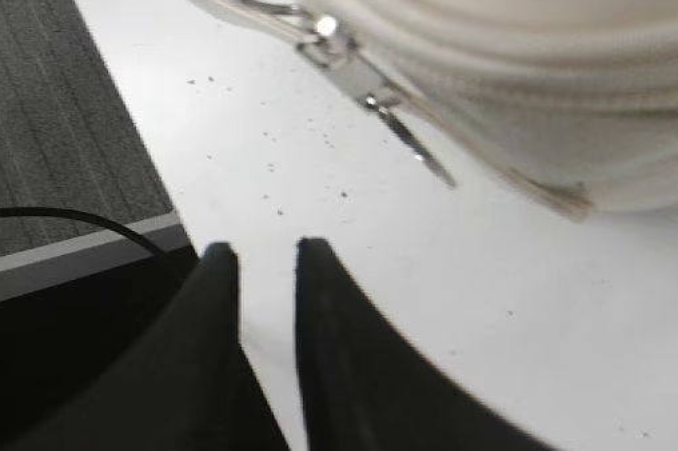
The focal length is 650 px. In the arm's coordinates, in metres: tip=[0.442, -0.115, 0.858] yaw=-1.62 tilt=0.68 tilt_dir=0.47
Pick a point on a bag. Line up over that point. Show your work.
Bag: at (513, 2)
Going straight down, the gripper lands at: (374, 280)
Offset right in the picture ≈ 0.044 m
Offset up in the picture ≈ 0.034 m
Picture right, in the arm's axes = (cos(yaw), sin(yaw)) = (cos(-1.62), sin(-1.62)) = (-0.049, -0.999)
Picture up, in the arm's axes = (-sin(yaw), cos(yaw)) = (0.999, -0.049)
Move = offset right × picture right + offset up × picture up = 0.044 × (-0.049, -0.999) + 0.034 × (0.999, -0.049) = (0.032, -0.046) m
Goal = tip + move = (0.442, -0.115) + (0.032, -0.046) = (0.474, -0.161) m
Distance to move = √(0.032² + (-0.046)²) = 0.056 m
Lined up to begin with (within 0.02 m)? 0.056 ≥ 0.02, so no
